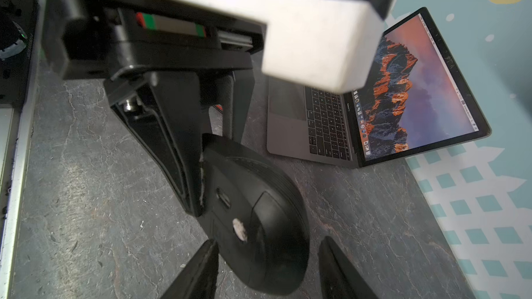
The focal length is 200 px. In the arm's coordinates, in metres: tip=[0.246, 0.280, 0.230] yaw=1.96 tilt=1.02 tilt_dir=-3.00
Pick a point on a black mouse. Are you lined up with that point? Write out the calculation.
Black mouse: at (266, 216)
Where the gripper would land if it went straight down: (269, 254)
Offset right in the image: about -0.010 m
Offset up in the image: about 0.013 m
Image right, in the arm's axes = (cos(yaw), sin(yaw)) = (cos(1.96), sin(1.96)) = (-0.379, 0.925)
Image up, in the arm's axes = (-sin(yaw), cos(yaw)) = (-0.925, -0.379)
Move = offset right * image right + offset up * image up = -0.010 * (-0.379, 0.925) + 0.013 * (-0.925, -0.379) = (-0.008, -0.014) m
New position = tip + move = (0.246, 0.280) + (-0.008, -0.014) = (0.238, 0.266) m
Distance to move = sqrt((-0.008)^2 + (-0.014)^2) = 0.016 m
Lined up (within 0.02 m)? 0.016 < 0.02, so yes
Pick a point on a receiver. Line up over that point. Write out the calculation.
Receiver: at (223, 200)
Where the gripper would land if it went straight down: (269, 254)
Offset right in the image: about -0.025 m
Offset up in the image: about 0.022 m
Image right, in the arm's axes = (cos(yaw), sin(yaw)) = (cos(1.96), sin(1.96)) = (-0.379, 0.925)
Image up, in the arm's axes = (-sin(yaw), cos(yaw)) = (-0.925, -0.379)
Move = offset right * image right + offset up * image up = -0.025 * (-0.379, 0.925) + 0.022 * (-0.925, -0.379) = (-0.011, -0.031) m
New position = tip + move = (0.246, 0.280) + (-0.011, -0.031) = (0.235, 0.249) m
Distance to move = sqrt((-0.011)^2 + (-0.031)^2) = 0.033 m
Lined up already (within 0.02 m)? 0.033 >= 0.02, so no
